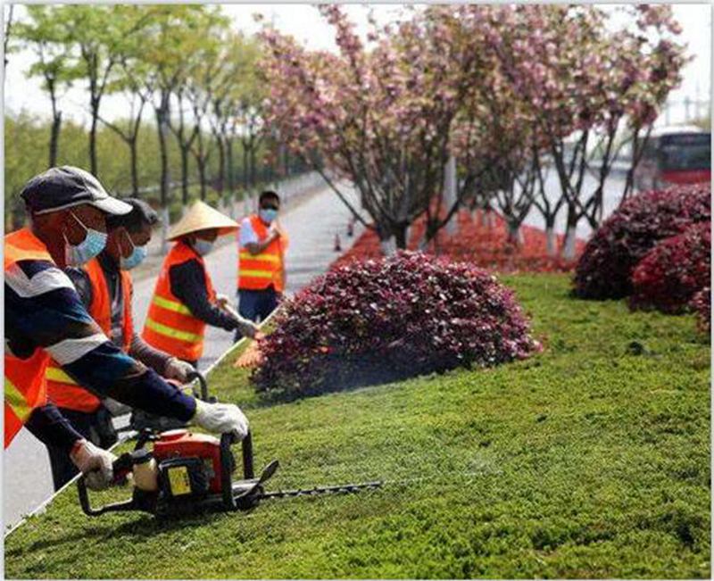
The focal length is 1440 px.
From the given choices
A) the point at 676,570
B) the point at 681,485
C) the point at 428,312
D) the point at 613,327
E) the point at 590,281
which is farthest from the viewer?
the point at 590,281

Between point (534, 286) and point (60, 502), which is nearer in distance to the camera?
point (60, 502)

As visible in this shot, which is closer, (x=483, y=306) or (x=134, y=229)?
(x=134, y=229)

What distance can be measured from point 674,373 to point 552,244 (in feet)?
41.9

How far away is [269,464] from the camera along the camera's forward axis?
5.80 m

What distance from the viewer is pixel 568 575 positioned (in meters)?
4.42

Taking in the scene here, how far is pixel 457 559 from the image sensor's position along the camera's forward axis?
4625 millimetres

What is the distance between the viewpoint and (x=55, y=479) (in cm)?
598

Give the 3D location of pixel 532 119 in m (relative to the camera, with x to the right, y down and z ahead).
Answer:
(2.33, -2.28, 19.20)

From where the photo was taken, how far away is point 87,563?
17.0 ft

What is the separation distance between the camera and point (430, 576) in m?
4.53

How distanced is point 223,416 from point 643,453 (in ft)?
5.94

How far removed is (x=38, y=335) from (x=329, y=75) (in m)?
13.1

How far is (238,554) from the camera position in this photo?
502cm

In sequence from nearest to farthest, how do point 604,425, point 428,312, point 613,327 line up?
1. point 604,425
2. point 428,312
3. point 613,327

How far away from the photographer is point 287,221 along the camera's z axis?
34.8 meters

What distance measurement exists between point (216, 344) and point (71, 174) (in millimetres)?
8240

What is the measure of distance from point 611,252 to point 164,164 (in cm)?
1463

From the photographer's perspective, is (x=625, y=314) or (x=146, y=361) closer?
(x=146, y=361)

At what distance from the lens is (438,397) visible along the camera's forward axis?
300 inches

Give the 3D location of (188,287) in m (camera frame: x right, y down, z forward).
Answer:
(-0.86, -0.01, 7.42)

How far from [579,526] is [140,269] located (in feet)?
48.9

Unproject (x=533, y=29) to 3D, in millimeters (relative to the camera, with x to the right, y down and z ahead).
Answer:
(2140, -3174, 17531)
